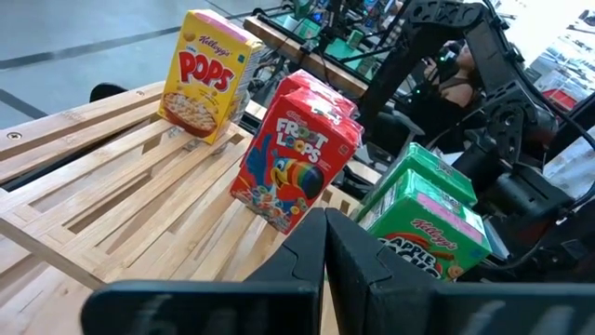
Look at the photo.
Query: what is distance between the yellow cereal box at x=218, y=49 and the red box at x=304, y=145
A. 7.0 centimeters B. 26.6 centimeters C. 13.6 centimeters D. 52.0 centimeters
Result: C
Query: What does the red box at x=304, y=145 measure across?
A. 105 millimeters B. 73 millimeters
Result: B
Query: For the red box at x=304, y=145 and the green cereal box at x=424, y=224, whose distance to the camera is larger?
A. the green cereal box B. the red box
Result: B
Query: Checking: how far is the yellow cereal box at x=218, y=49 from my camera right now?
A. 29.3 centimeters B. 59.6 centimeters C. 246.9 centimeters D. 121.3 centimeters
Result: A
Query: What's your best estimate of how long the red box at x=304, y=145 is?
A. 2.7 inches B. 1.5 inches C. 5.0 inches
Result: C
